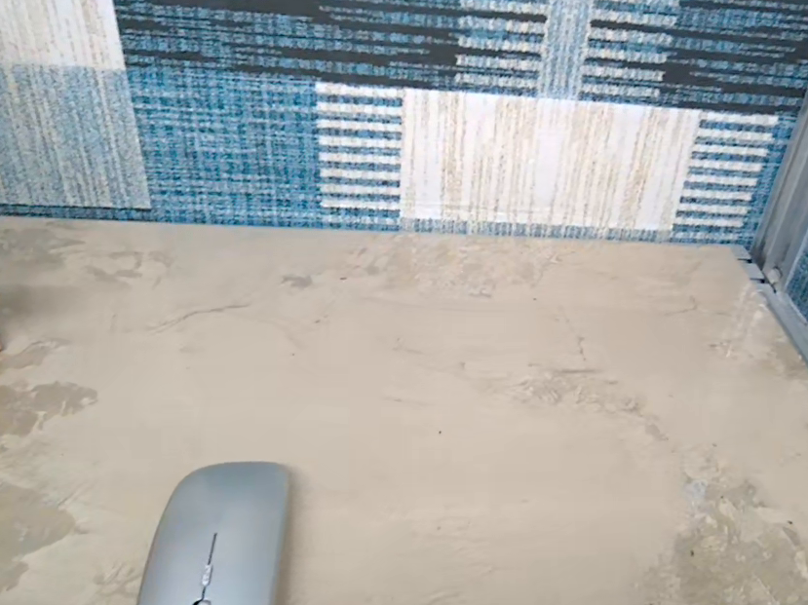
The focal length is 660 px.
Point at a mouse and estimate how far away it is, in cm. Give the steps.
Pixel: (209, 581)
Edges: (143, 573), (276, 592)
Size in the image = √((276 - 143)² + (592 - 573)²) = 134 px
Real size ≈ 5.9 cm
Depth = focal length × real size / size in the image = 660 × 5.9 / 134 = 29.1 cm
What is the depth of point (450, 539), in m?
0.341
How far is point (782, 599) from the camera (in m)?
0.335
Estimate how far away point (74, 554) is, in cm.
31.4
